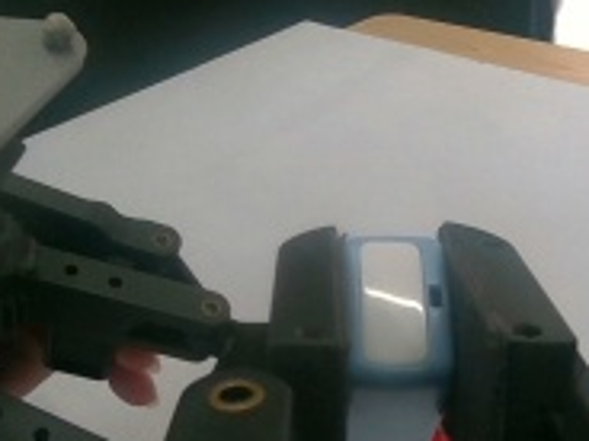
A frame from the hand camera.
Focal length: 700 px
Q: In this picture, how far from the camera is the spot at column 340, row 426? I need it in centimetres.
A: 7.5cm
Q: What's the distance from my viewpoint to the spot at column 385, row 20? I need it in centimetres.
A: 66.8cm
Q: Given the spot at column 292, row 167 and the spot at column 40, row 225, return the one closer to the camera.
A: The spot at column 40, row 225
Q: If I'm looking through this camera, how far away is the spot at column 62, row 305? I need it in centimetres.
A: 16.6cm
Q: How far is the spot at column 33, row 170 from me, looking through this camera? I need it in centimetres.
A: 46.8cm
